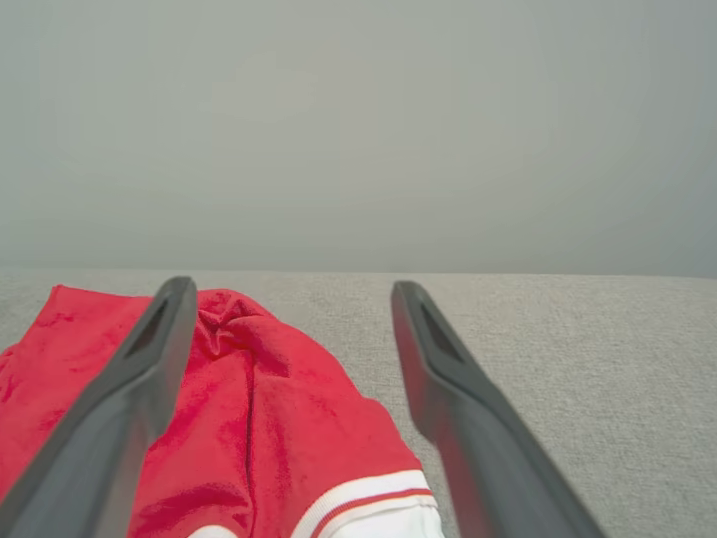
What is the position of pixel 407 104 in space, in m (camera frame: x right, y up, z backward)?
(0.055, 0.190, -0.575)

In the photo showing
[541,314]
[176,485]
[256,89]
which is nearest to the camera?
[176,485]

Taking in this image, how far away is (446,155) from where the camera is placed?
604 millimetres

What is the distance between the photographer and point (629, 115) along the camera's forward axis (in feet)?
1.859

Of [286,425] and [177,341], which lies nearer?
[177,341]

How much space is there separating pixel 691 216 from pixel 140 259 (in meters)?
0.730

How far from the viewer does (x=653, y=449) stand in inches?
11.21

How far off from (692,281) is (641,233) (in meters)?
0.192

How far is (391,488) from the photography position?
22.5cm

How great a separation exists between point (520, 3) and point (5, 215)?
790 mm

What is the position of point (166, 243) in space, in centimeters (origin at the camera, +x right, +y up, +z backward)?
(-29.0, 3.8, -71.0)

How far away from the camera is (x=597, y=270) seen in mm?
662

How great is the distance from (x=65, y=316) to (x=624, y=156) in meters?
0.589

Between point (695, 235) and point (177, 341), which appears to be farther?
point (695, 235)

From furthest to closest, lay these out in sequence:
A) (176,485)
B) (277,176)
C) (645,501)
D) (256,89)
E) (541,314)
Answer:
1. (277,176)
2. (256,89)
3. (541,314)
4. (645,501)
5. (176,485)

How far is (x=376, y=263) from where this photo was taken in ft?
2.247

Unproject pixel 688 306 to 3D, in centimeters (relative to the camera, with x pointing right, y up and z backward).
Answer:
(24.5, -2.7, -41.0)

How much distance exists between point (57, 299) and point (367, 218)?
408mm

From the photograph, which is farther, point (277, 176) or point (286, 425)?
point (277, 176)

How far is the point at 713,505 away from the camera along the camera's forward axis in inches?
10.14

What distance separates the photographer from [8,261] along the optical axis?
2.527ft

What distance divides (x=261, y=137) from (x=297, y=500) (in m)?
0.485

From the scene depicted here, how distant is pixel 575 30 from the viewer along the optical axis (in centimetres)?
52.5
